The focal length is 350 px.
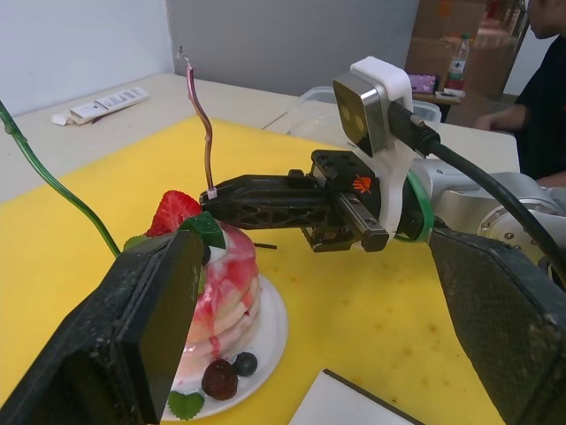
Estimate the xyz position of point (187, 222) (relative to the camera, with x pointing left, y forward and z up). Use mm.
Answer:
(44, 159, -4)

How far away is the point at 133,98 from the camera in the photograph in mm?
587

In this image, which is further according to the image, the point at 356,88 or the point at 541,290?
the point at 356,88

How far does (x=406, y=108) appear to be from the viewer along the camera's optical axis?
0.165 m

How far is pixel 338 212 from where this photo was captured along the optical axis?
19.8 cm

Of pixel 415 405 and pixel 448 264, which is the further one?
pixel 415 405

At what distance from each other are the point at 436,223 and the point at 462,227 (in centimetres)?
1.9

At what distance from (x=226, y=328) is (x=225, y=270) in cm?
3.3

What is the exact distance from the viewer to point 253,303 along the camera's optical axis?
19.6 cm

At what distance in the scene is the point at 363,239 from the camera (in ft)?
0.579

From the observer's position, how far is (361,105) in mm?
165

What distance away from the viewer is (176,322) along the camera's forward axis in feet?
0.246

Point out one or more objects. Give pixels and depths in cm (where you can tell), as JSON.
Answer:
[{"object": "strawberry", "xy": [172, 210], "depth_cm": 17.3}, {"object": "thin dark stick", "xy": [263, 245]}]

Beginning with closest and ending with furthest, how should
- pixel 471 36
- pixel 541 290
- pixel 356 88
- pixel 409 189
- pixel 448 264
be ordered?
1. pixel 541 290
2. pixel 448 264
3. pixel 356 88
4. pixel 409 189
5. pixel 471 36

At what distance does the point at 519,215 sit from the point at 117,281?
14.7cm

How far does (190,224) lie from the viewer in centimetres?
16.0

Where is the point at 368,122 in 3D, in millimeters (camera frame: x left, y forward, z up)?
(-40, 167, 43)

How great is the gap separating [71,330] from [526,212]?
6.21 inches
